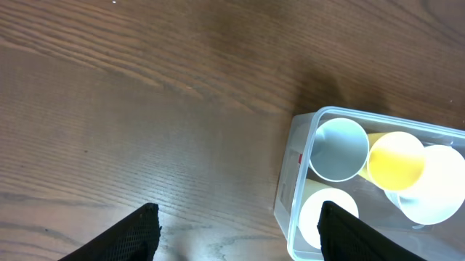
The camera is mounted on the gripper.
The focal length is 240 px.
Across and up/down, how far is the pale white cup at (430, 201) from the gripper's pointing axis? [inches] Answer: 12.0 in right and 7.4 in down
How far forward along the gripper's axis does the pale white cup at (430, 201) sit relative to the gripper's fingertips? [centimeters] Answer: roughly 20.8 cm
